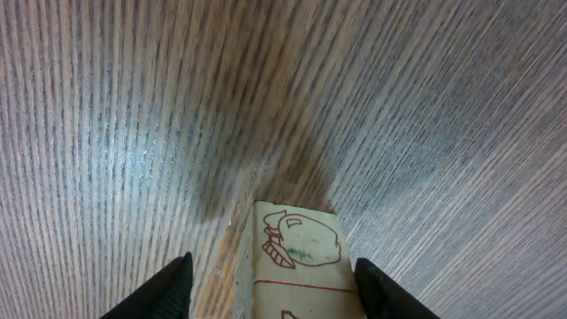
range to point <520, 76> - 8.8 centimetres
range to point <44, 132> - 8.7 centimetres
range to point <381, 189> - 10.7 centimetres
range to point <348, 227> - 11.6 centimetres
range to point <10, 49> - 7.4 centimetres
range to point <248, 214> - 10.9 centimetres
